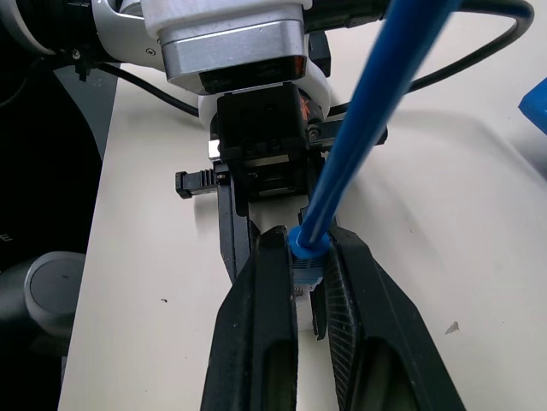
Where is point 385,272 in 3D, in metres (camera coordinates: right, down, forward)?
(0.024, 0.014, 0.071)

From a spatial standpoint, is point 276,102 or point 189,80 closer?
point 189,80

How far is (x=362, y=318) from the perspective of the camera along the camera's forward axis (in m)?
0.06

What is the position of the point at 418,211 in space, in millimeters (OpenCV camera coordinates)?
(71, 3, 161)

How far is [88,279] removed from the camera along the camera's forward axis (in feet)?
0.53

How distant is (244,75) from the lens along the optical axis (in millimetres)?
83

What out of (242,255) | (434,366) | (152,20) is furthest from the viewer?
(242,255)

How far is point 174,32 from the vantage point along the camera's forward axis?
0.256 feet

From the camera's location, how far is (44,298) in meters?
0.29

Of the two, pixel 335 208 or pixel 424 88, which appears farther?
pixel 424 88

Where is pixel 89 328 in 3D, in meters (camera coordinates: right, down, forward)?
(-0.079, 0.054, 0.146)

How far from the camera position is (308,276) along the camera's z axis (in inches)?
3.47

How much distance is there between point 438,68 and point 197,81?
166mm

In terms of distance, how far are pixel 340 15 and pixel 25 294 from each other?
0.31 meters

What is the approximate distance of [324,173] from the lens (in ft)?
0.18

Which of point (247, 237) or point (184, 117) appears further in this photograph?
point (184, 117)

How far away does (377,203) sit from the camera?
0.16 m

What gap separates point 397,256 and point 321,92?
0.263 ft

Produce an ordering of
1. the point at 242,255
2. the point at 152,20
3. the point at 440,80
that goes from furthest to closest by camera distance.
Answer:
the point at 440,80, the point at 242,255, the point at 152,20

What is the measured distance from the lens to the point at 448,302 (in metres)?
0.14

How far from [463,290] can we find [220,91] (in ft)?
0.41

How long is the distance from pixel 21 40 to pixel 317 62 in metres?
0.17
